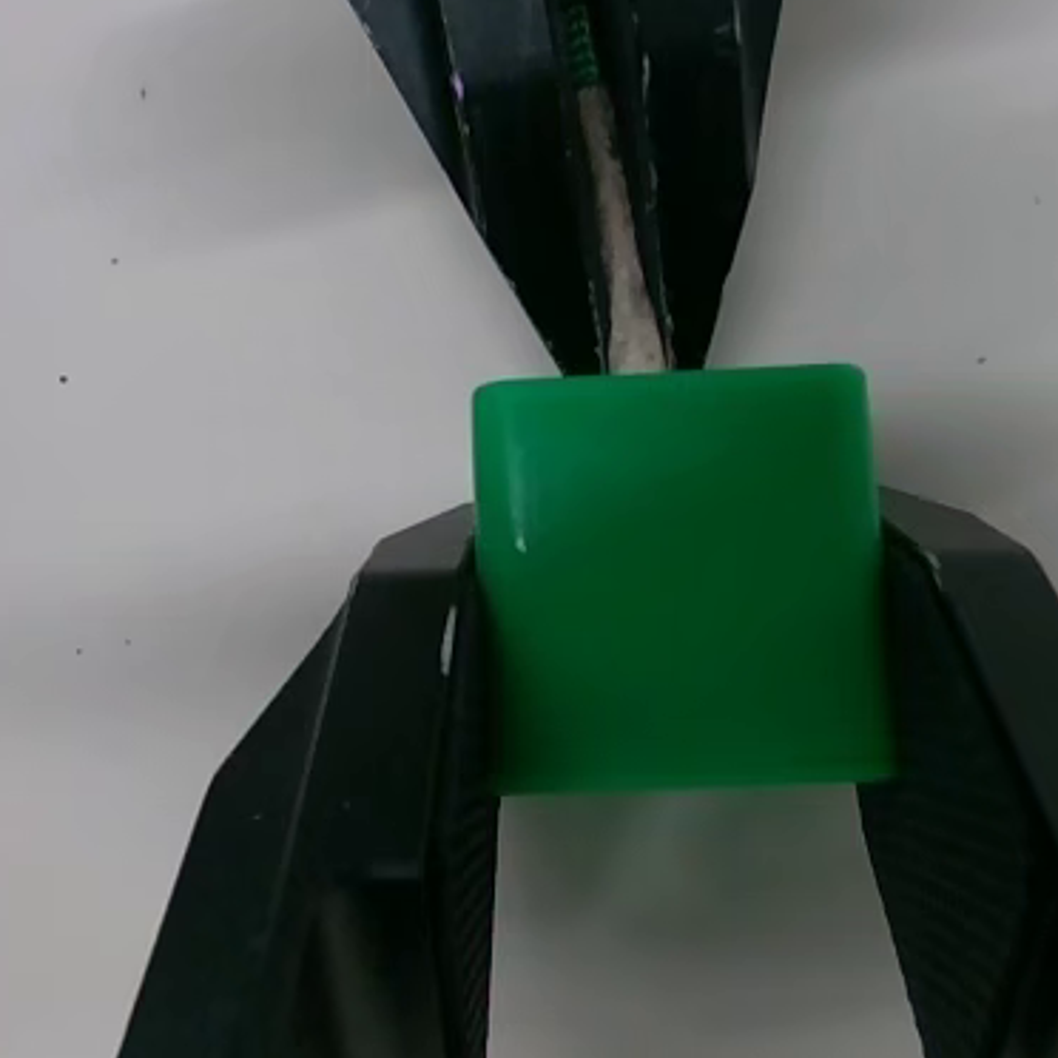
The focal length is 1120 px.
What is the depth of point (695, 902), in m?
0.09
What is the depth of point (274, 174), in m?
0.12
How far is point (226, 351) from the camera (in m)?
0.11
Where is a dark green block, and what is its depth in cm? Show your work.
Location: (684, 578)
Opposite edges: (671, 373), (690, 788)
Size in pixels = √((690 - 671)² + (788 - 373)²) = 415 px
Actual size ≈ 2.9 cm
Depth = focal length × actual size / size in pixels = 1120 × 2.9 / 415 = 7.8 cm
